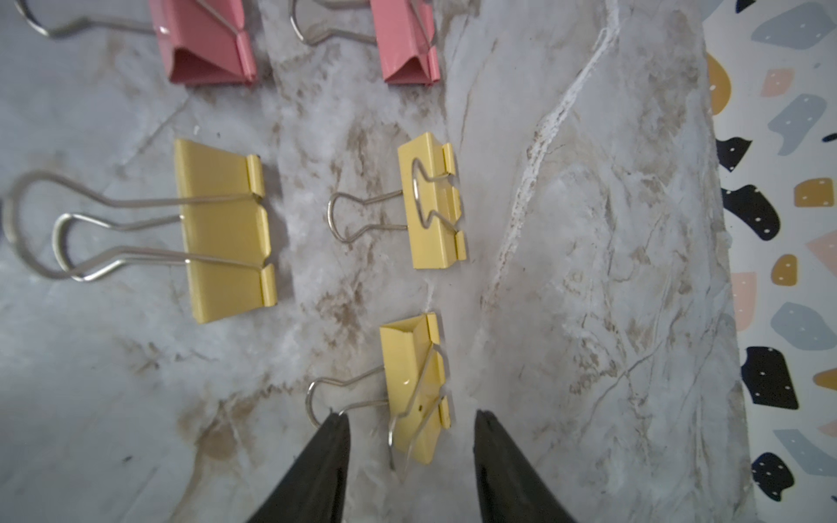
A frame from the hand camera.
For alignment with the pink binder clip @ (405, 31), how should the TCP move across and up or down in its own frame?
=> left: 0.4 centimetres / up: 11.1 centimetres
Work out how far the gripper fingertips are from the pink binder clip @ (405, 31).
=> about 13.3 centimetres
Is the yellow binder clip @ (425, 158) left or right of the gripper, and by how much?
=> right: 0.4 centimetres
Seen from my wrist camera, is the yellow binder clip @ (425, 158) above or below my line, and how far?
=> up: 6.9 centimetres
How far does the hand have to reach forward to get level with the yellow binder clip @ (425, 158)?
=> about 5.9 centimetres
